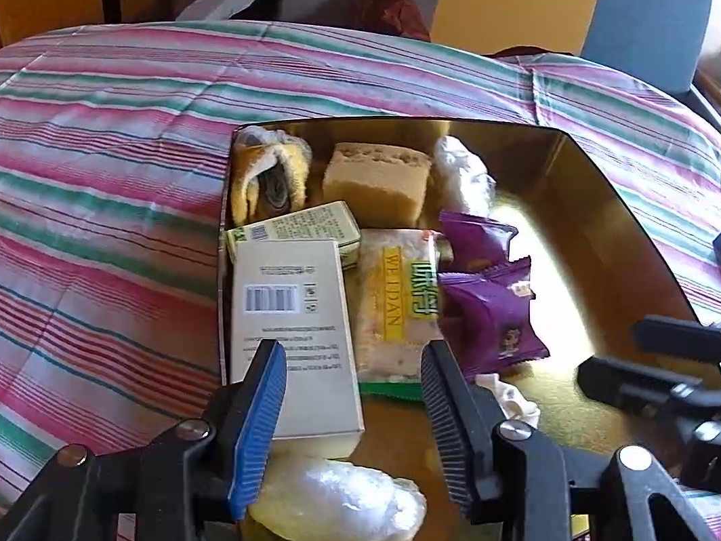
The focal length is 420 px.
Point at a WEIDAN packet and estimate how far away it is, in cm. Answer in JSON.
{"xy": [396, 301], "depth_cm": 21.5}
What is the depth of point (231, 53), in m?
0.447
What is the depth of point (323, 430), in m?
0.143
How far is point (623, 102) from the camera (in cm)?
46.4
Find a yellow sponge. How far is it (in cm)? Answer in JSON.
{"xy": [376, 179], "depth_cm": 25.8}
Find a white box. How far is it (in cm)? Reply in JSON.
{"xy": [290, 329], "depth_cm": 17.0}
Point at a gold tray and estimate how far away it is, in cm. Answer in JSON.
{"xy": [598, 241], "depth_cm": 29.2}
